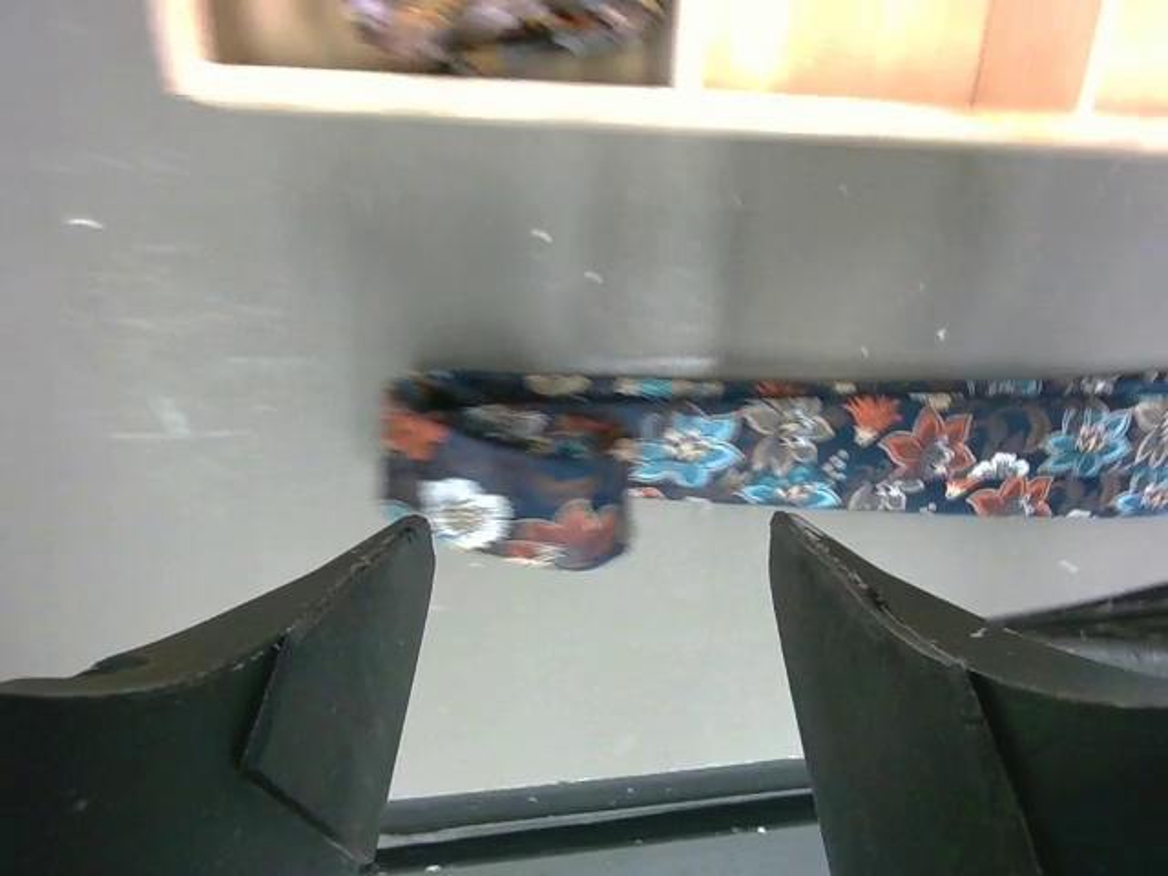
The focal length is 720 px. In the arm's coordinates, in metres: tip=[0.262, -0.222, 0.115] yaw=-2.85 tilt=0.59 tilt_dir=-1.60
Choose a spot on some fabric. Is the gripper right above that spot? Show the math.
Fabric: at (521, 466)
Where the gripper would land: (569, 467)
Error right in the picture ~ -0.013 m
Error up in the picture ~ 0.000 m
Picture right, in the arm's axes = (cos(yaw), sin(yaw)) = (cos(-2.85), sin(-2.85)) = (-0.958, -0.287)
Picture up, in the arm's axes = (-sin(yaw), cos(yaw)) = (0.287, -0.958)
Move = error right * picture right + error up * picture up = -0.013 * (-0.958, -0.287) + 0.000 * (0.287, -0.958) = (0.012, 0.004) m
New position = tip + move = (0.262, -0.222) + (0.012, 0.004) = (0.274, -0.218) m
Distance to move = sqrt(0.012**2 + 0.004**2) = 0.013 m
Lined up (within 0.02 m)? 0.013 < 0.02, so yes
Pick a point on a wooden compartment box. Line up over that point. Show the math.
Wooden compartment box: at (1052, 73)
Where the gripper would land: (569, 467)
Error right in the picture ~ 0.139 m
Error up in the picture ~ 0.097 m
Picture right, in the arm's axes = (cos(yaw), sin(yaw)) = (cos(-2.85), sin(-2.85)) = (-0.958, -0.287)
Picture up, in the arm's axes = (-sin(yaw), cos(yaw)) = (0.287, -0.958)
Move = error right * picture right + error up * picture up = 0.139 * (-0.958, -0.287) + 0.097 * (0.287, -0.958) = (-0.105, -0.133) m
New position = tip + move = (0.262, -0.222) + (-0.105, -0.133) = (0.157, -0.355) m
Distance to move = sqrt((-0.105)**2 + (-0.133)**2) = 0.169 m
Lined up to begin with (within 0.02 m)? 0.169 >= 0.02, so no
